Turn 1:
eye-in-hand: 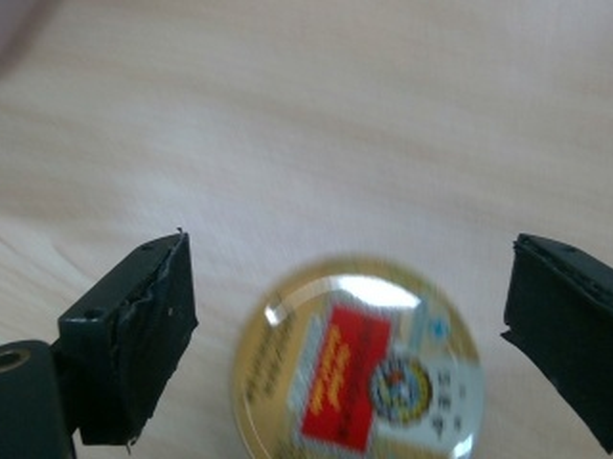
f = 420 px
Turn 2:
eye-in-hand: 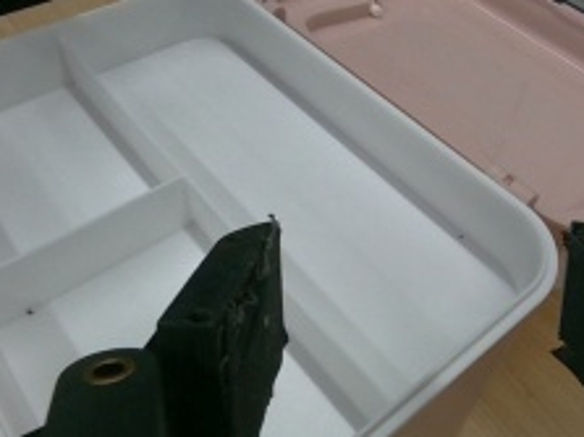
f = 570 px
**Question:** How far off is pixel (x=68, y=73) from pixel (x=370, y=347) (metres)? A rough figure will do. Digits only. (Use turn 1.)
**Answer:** 0.16

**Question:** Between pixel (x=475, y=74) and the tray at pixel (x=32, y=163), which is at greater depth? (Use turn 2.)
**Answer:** pixel (x=475, y=74)

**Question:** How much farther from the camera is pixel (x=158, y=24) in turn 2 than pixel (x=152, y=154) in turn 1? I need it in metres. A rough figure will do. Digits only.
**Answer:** 0.12

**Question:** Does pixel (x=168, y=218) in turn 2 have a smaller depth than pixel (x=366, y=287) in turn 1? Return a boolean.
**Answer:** false

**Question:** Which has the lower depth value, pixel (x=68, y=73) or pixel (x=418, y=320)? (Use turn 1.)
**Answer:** pixel (x=418, y=320)

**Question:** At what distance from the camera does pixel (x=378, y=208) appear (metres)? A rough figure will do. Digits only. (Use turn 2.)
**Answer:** 0.22

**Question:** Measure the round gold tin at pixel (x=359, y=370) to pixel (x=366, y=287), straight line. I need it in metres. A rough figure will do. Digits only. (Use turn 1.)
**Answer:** 0.02

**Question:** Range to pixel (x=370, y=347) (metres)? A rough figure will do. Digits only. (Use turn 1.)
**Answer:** 0.11

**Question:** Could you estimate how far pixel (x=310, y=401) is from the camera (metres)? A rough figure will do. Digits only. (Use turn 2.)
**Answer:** 0.17

